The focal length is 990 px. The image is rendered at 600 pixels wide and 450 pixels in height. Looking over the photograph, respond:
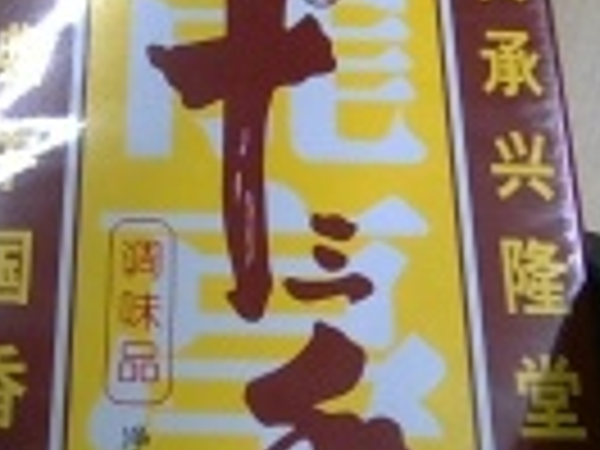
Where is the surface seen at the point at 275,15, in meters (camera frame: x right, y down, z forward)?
(-0.002, -0.018, 0.088)

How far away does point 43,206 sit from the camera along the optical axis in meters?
0.079

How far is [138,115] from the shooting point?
0.083 m

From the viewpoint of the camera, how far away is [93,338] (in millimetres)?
76

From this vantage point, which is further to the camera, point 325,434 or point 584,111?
point 584,111

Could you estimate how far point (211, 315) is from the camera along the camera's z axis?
3.05 inches

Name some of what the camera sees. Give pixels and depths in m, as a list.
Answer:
- box (256, 147): 0.083 m

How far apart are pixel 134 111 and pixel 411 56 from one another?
0.024 m

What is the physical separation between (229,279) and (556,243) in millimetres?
27

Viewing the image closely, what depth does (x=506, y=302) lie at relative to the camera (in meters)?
0.081

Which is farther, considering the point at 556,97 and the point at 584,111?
the point at 584,111

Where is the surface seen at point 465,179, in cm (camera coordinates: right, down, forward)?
(1.3, -0.4, 8.4)

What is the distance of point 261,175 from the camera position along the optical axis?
82 millimetres

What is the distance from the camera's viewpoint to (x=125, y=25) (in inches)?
3.38

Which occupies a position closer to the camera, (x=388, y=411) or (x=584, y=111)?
(x=388, y=411)

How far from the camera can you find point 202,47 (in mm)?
86
